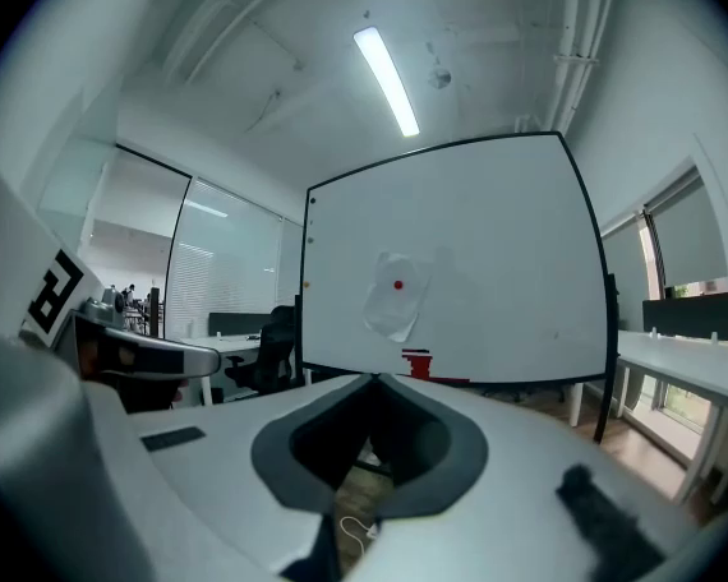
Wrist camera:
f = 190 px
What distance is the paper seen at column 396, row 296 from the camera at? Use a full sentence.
The paper seen at column 396, row 296 appears at a camera distance of 671 mm.

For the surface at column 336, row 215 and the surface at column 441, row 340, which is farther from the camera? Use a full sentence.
Depth comparison of the surface at column 336, row 215 and the surface at column 441, row 340: the farther is the surface at column 336, row 215.

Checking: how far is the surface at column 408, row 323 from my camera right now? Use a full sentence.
The camera's distance to the surface at column 408, row 323 comes out to 645 mm.

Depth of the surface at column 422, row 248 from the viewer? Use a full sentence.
Along the camera's viewing axis, the surface at column 422, row 248 is 639 mm out.

